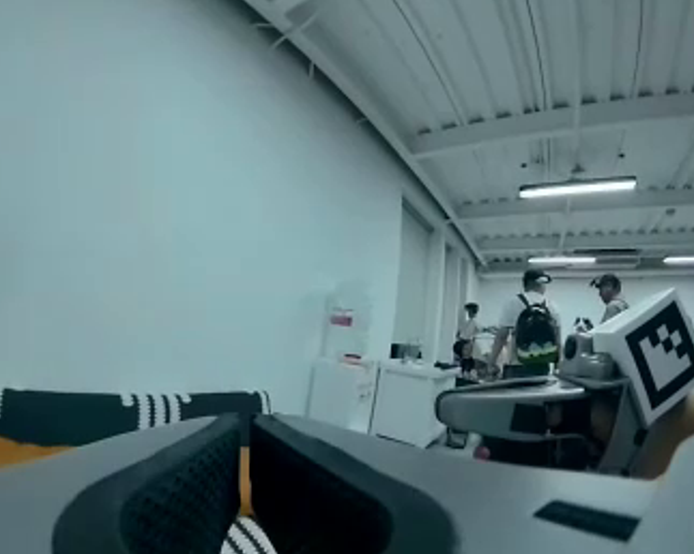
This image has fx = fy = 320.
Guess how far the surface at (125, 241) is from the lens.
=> 998 mm
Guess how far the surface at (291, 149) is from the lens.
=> 1813 mm
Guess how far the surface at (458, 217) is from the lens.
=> 4356 mm
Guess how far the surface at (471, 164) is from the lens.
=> 3318 mm
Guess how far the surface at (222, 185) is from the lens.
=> 1387 mm
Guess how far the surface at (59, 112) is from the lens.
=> 737 mm
